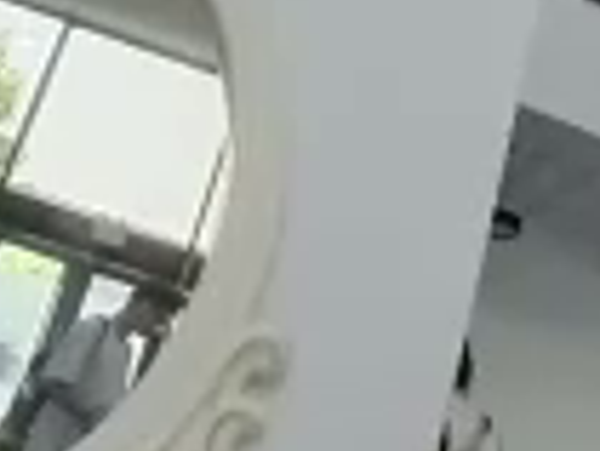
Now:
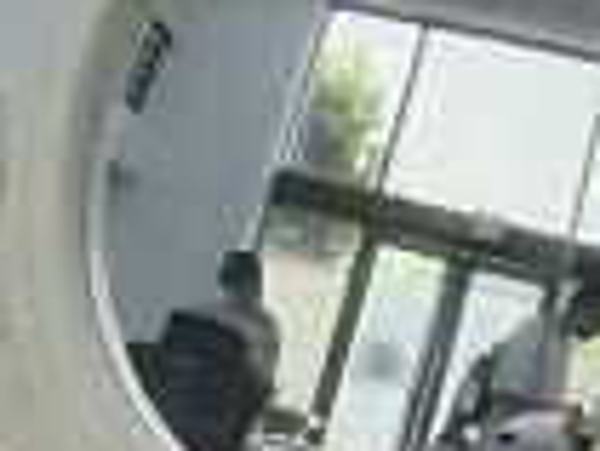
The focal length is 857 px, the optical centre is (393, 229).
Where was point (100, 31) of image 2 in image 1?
out of view
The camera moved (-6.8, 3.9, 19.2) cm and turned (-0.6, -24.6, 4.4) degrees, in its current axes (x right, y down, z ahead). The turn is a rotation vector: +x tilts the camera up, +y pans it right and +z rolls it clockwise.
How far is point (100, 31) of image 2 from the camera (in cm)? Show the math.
Match in image 1: out of view, so can't triangulate
Depth by eye ≈ 60.0 cm
